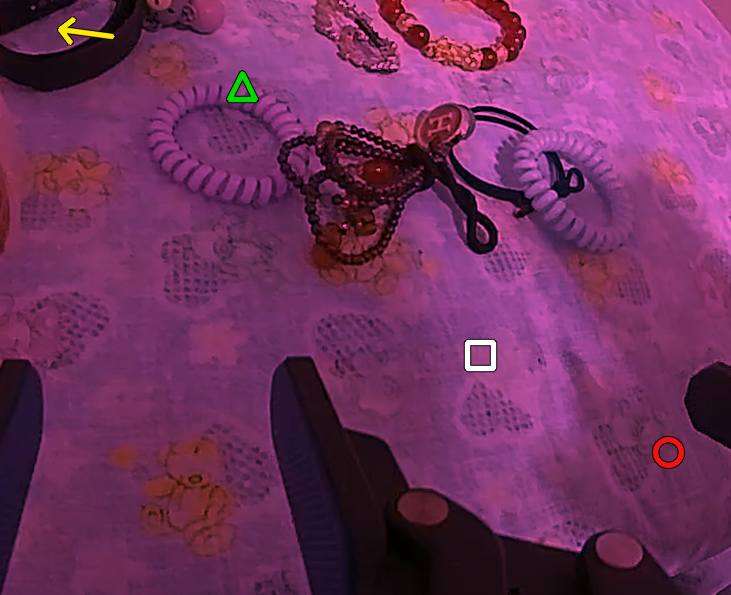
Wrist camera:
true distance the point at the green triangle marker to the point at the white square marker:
4.7 inches
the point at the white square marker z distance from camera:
7.9 inches
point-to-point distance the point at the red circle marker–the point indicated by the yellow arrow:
10.4 inches
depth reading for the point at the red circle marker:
8.0 inches
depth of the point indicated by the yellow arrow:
8.9 inches
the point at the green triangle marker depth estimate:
8.8 inches
